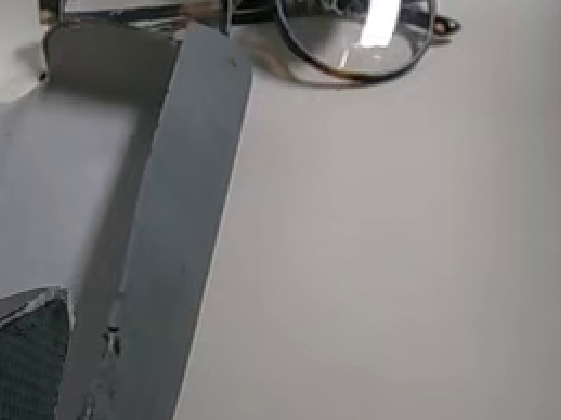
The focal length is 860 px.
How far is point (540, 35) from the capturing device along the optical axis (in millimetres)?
278

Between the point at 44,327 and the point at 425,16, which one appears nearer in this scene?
the point at 44,327

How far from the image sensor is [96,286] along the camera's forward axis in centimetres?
20.4

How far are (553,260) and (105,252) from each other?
112 millimetres

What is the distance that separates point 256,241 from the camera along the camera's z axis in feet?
0.712

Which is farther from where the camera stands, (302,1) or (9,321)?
(302,1)

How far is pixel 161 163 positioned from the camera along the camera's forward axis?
0.619 feet

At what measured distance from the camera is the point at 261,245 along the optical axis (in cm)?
21.6

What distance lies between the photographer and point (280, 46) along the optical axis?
0.902ft

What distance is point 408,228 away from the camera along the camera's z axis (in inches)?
8.62

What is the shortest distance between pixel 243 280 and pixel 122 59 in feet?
0.244

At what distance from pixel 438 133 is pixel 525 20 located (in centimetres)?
6.8

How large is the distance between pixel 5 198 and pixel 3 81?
5.3cm

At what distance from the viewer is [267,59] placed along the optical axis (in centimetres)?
27.1

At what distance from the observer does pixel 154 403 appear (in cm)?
17.0

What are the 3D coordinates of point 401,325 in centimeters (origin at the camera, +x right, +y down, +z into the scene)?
(2.8, 2.7, 19.7)

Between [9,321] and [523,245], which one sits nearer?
[9,321]

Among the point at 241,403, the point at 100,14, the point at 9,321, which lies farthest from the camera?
the point at 100,14

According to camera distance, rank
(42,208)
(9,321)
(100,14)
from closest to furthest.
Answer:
(9,321), (42,208), (100,14)

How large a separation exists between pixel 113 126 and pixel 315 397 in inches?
4.22

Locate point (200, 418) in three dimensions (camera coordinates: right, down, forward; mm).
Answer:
(-17, 45, 181)

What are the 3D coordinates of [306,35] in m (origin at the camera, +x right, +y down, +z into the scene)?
(0.008, -0.056, 0.278)

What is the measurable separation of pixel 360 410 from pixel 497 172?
86 mm
